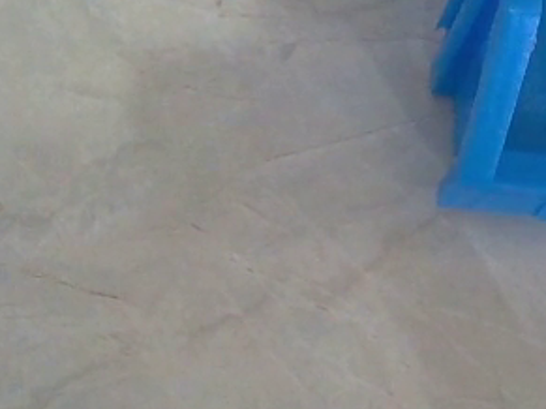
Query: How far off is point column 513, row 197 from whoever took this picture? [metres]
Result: 0.263 m.
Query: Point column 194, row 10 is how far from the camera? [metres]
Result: 0.332 m.
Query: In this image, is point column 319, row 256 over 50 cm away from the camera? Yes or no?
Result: No.
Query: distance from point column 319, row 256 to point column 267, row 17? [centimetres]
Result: 11.2 cm.
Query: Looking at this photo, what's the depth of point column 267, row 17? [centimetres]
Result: 33.2 cm.
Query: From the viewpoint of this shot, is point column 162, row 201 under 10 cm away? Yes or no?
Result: No.
